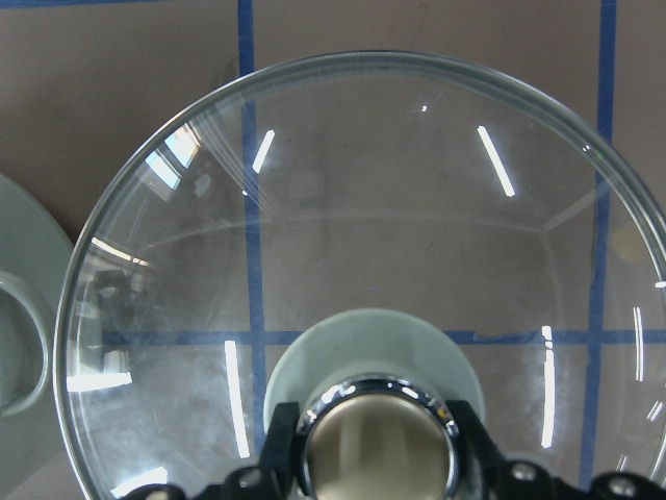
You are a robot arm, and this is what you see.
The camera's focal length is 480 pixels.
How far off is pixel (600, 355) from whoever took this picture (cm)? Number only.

33.4

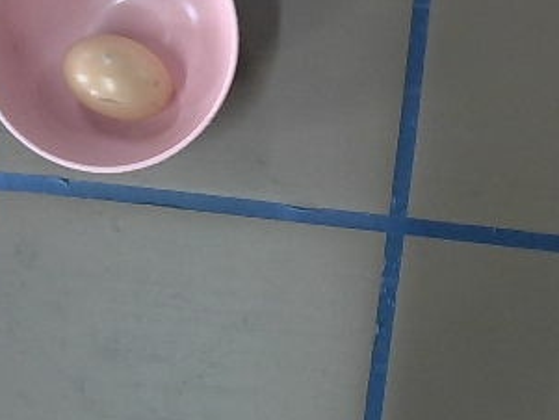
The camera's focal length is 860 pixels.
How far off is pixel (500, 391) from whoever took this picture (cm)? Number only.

48.4

